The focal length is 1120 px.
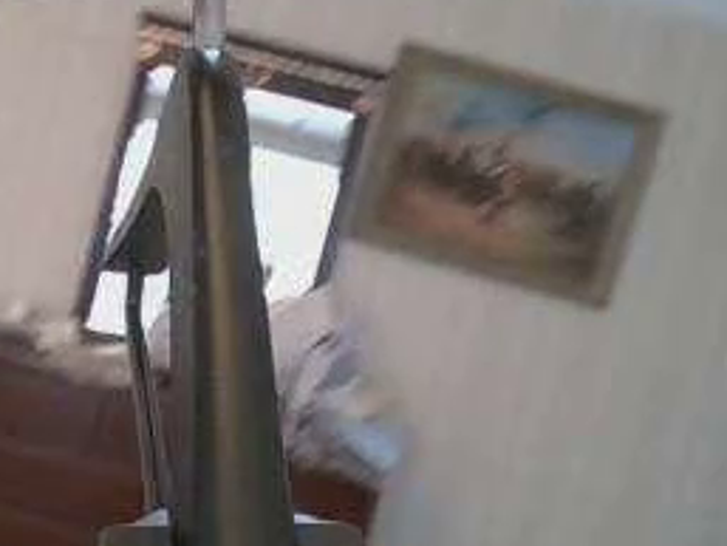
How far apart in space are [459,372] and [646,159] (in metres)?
0.84

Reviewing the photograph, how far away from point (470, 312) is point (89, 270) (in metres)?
1.15

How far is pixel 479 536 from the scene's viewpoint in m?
3.49

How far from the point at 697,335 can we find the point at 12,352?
204.1cm

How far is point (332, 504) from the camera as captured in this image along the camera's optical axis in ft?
9.50

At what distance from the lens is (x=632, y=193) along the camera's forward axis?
353.2 cm

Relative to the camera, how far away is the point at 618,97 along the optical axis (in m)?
3.52

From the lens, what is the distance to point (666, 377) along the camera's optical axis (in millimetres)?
3567

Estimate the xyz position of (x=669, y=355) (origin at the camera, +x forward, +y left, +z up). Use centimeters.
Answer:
(356.7, -90.3, -25.0)

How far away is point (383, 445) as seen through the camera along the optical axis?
2941 mm

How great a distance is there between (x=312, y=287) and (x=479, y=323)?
0.52 m

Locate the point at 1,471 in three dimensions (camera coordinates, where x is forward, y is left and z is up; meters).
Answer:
(2.801, 0.936, -0.519)

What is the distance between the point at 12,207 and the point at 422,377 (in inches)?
52.57

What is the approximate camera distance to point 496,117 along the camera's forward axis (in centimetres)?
346.4

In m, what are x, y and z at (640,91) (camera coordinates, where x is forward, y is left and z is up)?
(3.533, -0.810, 0.537)

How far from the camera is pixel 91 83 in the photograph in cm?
326.0

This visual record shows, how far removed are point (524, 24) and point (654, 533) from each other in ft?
5.21

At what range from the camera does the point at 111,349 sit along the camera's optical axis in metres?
3.01
